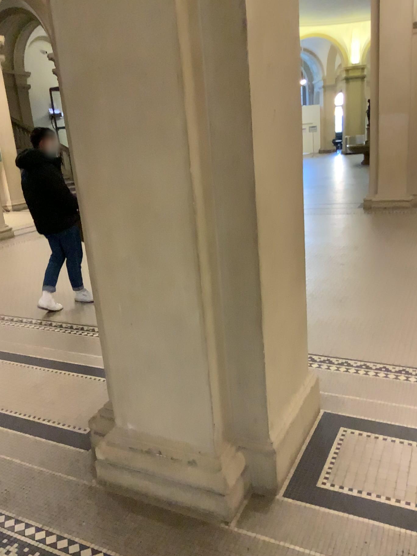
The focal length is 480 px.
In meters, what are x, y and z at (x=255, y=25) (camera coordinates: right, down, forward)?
(0.17, -0.92, 1.75)

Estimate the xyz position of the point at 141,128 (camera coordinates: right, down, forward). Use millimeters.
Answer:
(-251, -557, 1800)

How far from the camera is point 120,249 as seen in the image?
2.01m

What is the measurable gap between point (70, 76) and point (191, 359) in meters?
1.23

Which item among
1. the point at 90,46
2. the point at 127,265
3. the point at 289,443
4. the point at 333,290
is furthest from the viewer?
the point at 333,290

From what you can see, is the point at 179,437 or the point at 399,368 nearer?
the point at 179,437

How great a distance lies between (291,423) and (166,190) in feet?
4.33

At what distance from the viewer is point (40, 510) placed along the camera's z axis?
2.17m

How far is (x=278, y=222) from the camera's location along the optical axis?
6.96 ft

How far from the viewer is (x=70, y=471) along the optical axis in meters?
2.43

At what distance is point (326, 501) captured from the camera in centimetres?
208

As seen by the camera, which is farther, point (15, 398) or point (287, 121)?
point (15, 398)

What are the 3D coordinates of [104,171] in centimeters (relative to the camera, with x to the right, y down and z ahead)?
(-42, -42, 194)

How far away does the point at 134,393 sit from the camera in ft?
7.30

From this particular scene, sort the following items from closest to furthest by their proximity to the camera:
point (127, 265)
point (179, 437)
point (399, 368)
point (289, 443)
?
point (127, 265) < point (179, 437) < point (289, 443) < point (399, 368)

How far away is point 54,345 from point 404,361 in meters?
2.66

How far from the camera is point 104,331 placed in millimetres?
2178

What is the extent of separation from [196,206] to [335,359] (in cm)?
192

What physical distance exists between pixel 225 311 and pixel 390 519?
1070mm

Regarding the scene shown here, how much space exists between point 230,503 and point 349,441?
2.49 feet

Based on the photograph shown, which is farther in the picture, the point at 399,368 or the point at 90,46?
the point at 399,368

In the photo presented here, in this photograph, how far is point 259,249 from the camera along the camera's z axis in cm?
196

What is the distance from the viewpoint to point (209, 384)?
2.03 metres
